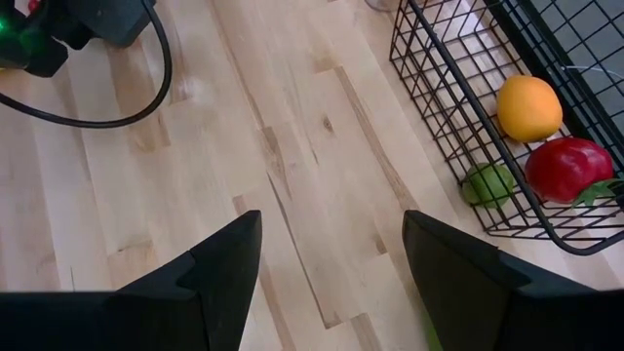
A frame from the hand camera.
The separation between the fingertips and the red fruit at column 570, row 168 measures thirty-one centimetres.
